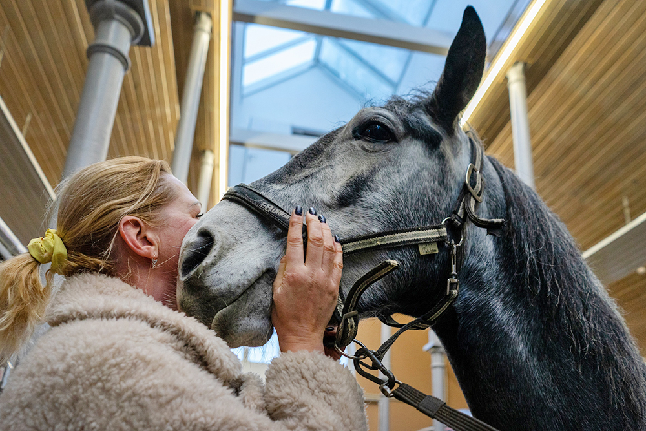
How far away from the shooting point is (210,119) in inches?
239

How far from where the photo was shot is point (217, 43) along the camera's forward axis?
516 cm

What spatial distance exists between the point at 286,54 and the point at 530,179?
445cm

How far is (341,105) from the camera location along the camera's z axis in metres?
6.84

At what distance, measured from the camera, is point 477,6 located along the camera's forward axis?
183 inches

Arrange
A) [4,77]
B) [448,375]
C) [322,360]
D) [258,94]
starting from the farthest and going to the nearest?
[258,94] → [448,375] → [4,77] → [322,360]

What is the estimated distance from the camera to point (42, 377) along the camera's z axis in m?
0.80

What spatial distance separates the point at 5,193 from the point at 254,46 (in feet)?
12.2

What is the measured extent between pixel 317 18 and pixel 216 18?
1017 mm

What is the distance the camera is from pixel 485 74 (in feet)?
15.7

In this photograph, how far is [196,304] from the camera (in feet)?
3.38

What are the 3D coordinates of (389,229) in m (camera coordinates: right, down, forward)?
(0.16, 0.04, 1.19)

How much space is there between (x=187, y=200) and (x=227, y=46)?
4145 millimetres

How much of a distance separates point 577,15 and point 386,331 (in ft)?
10.3

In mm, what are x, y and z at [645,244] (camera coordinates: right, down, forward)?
(2913, 262, 4375)

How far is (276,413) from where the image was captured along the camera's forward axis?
876 millimetres

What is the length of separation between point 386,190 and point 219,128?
5.02m

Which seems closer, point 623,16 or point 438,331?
point 438,331

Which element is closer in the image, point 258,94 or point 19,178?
point 19,178

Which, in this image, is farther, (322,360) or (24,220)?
(24,220)

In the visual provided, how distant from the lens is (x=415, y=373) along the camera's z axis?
525 centimetres

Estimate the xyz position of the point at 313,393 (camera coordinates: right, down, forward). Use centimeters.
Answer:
(-2, 33, 89)

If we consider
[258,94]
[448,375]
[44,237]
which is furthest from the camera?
[258,94]
